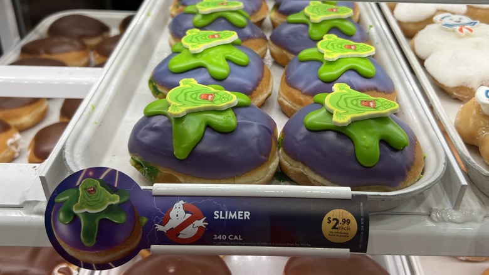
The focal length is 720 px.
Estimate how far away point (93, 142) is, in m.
0.484
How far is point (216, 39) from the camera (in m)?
0.558
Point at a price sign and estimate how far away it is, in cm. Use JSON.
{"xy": [188, 220], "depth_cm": 38.7}
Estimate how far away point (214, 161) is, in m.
0.449
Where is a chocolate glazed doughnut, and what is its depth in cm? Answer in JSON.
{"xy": [57, 50], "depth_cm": 84.3}
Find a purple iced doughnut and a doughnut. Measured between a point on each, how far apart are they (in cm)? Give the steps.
Purple iced doughnut: pixel (209, 147), depth ≈ 44.9 cm
Doughnut: pixel (200, 142), depth ≈ 45.0 cm
Offset in the image plane ≈ 0.6 cm
Depth offset = 45.0 − 44.9 = 0.1 cm
Straight-line distance = √(offset in the image plane² + depth offset²) = √(0.6² + 0.1²) = 0.6 cm
